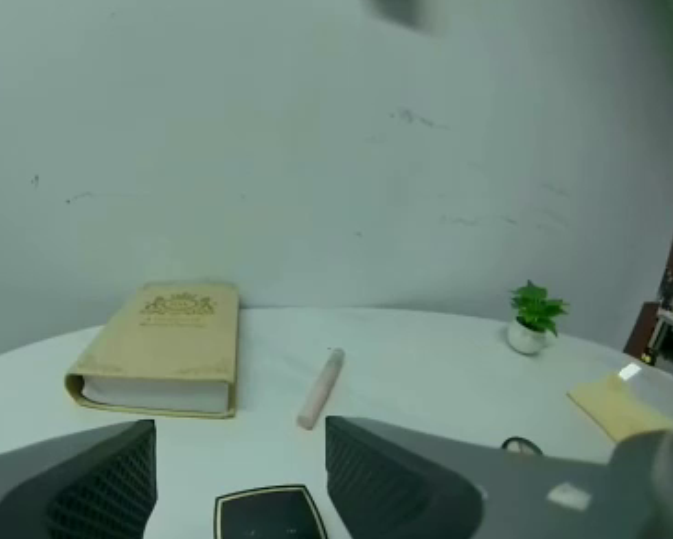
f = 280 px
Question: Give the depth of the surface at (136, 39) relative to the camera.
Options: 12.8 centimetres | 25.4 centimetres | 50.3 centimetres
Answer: 25.4 centimetres

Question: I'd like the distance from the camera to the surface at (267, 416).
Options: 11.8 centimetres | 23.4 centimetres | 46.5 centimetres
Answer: 23.4 centimetres

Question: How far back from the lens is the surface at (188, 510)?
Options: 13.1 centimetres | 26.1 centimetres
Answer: 13.1 centimetres

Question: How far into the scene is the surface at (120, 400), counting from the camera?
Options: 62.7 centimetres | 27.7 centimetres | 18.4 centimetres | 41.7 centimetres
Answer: 18.4 centimetres

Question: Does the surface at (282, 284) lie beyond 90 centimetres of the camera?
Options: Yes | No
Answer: No

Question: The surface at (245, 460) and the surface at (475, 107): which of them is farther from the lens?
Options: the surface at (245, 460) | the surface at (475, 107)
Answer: the surface at (475, 107)

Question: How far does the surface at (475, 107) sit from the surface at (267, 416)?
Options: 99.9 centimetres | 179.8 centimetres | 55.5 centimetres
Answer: 55.5 centimetres

